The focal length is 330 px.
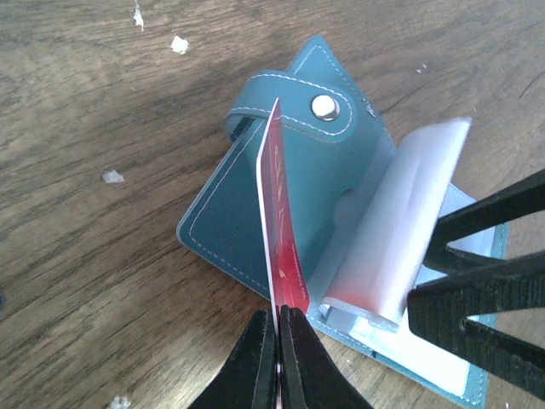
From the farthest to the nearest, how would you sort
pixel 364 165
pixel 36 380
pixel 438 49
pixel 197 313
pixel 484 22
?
pixel 484 22, pixel 438 49, pixel 364 165, pixel 197 313, pixel 36 380

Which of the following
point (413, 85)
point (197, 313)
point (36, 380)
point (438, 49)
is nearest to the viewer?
point (36, 380)

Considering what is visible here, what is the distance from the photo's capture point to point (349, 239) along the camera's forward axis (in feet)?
0.48

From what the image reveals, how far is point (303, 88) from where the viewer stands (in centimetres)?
11.1

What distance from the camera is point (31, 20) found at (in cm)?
11.4

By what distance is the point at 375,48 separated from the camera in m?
0.20

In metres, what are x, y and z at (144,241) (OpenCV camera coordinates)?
(-0.046, 0.012, 0.117)

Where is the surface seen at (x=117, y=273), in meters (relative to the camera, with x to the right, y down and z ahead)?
(-0.053, 0.022, 0.111)

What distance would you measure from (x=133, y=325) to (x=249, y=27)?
0.449ft

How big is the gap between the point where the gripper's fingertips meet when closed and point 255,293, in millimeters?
38

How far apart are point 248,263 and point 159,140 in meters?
0.06

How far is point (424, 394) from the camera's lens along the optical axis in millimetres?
162

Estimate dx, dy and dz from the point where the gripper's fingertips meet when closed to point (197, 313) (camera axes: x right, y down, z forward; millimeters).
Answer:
(-29, 4, 25)

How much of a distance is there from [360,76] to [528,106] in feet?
0.60

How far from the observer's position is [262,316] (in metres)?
0.09

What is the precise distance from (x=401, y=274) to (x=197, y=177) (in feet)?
0.27

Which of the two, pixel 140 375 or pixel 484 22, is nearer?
pixel 140 375

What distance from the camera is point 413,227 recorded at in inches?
4.63

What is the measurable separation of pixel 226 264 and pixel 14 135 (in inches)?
3.14

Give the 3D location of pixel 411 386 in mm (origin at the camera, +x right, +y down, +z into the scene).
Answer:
(66, 86, 160)

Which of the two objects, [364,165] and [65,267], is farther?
[364,165]

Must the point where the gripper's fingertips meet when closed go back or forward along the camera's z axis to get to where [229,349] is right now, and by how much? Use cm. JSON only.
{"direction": "forward", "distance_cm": 2.8}

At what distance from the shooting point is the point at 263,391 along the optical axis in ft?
0.19

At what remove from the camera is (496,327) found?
0.650 ft

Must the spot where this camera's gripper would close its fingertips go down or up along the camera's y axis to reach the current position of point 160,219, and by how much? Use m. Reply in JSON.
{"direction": "up", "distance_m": 0.030}

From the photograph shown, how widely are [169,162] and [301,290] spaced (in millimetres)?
70

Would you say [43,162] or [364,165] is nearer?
[43,162]
